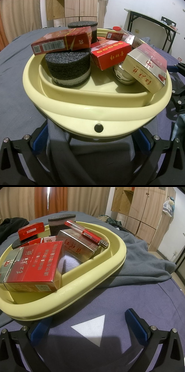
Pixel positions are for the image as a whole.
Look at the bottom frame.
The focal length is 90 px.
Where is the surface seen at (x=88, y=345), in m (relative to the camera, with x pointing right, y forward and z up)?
(-0.005, 0.094, -0.086)

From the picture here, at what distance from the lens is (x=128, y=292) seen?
0.156m

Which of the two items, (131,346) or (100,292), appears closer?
(131,346)

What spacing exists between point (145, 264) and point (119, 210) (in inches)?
88.98

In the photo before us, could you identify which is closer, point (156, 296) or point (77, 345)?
point (77, 345)

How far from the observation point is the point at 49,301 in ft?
0.238

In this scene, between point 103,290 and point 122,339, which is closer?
point 122,339

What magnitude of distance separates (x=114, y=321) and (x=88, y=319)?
0.041 m

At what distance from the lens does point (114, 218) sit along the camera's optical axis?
1.907 meters

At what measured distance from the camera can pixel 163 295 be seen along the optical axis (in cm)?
15.1

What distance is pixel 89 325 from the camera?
0.113m

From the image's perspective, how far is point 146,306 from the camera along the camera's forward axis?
13.8cm

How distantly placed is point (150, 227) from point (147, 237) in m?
0.224

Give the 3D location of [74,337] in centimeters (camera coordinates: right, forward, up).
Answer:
(-2.3, 9.8, -7.7)

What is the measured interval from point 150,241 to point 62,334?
202.9 cm

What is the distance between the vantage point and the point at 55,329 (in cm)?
10.1

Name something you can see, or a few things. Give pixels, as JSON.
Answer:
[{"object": "red lighter", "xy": [87, 234]}]

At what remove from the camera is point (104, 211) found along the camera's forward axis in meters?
1.572
